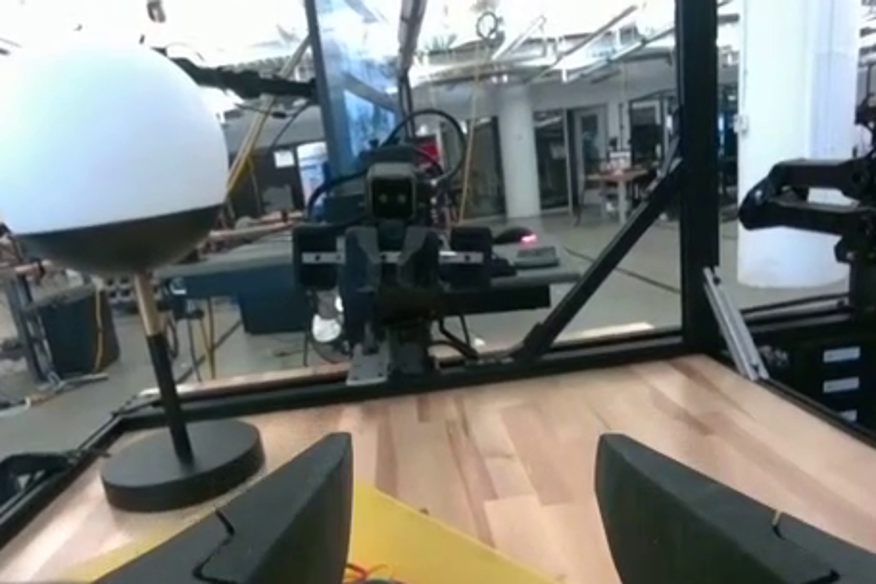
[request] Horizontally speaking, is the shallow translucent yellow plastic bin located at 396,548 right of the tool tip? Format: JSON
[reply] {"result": false}
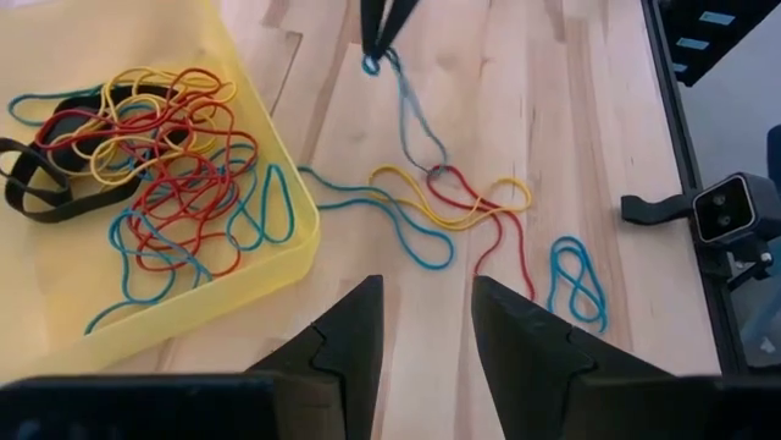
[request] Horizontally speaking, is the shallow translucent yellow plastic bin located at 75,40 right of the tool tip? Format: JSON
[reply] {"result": false}
